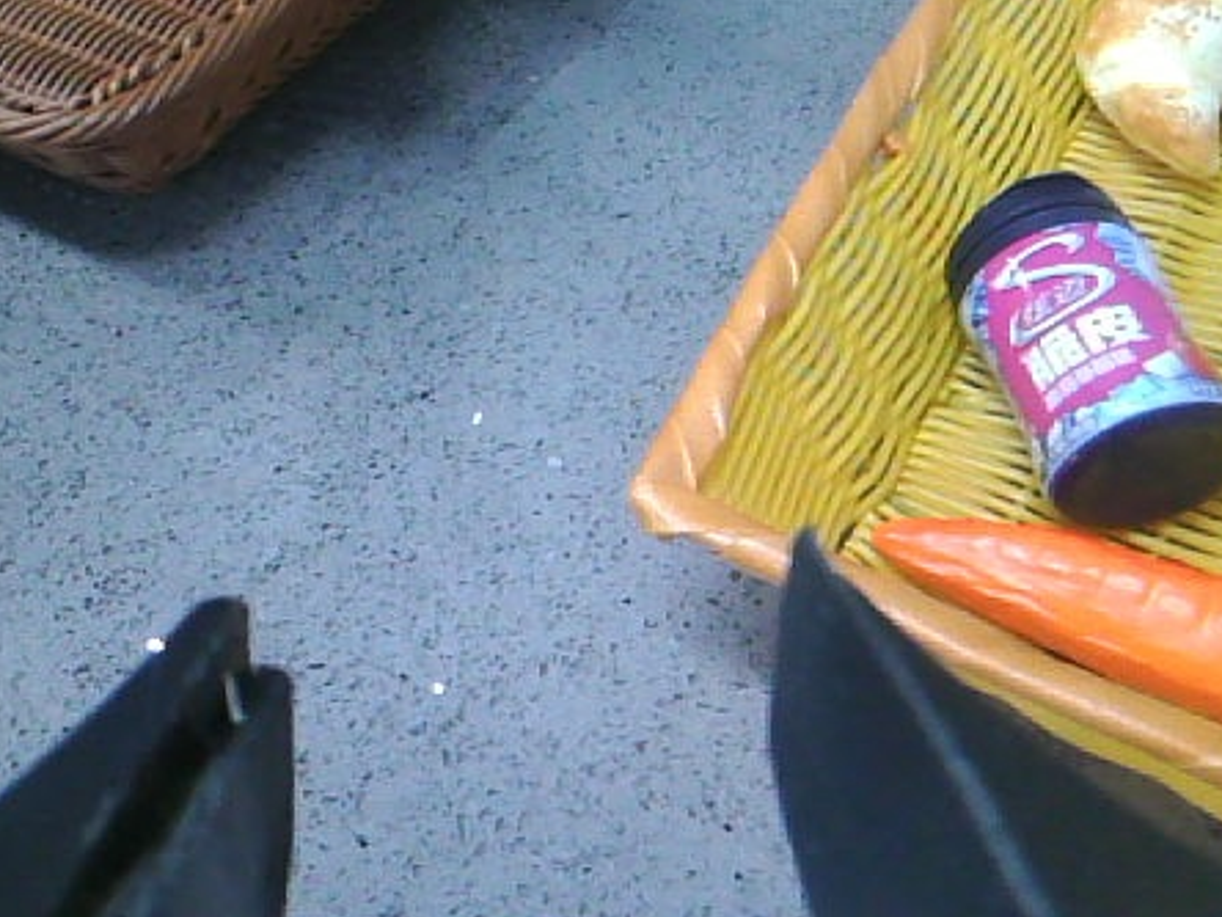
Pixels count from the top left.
gripper opening for the dark jar: 43 millimeters.
the pink label distance from viewpoint: 322 millimeters.
the dark jar long side: 87 millimeters.
